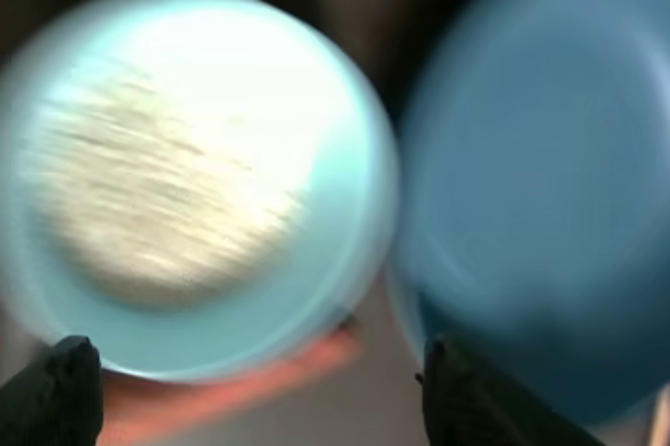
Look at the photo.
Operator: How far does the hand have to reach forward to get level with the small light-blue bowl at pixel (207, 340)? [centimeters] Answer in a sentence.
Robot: The axial distance from the jaws to the small light-blue bowl at pixel (207, 340) is 8.7 centimeters.
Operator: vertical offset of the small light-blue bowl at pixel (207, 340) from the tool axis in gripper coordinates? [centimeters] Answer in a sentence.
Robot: In the tool frame, the vertical correction needed to align with the small light-blue bowl at pixel (207, 340) is 7.7 centimeters down.
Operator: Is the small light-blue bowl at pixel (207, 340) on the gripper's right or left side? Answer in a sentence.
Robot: In the photo, the small light-blue bowl at pixel (207, 340) is found to the left of the gripper.
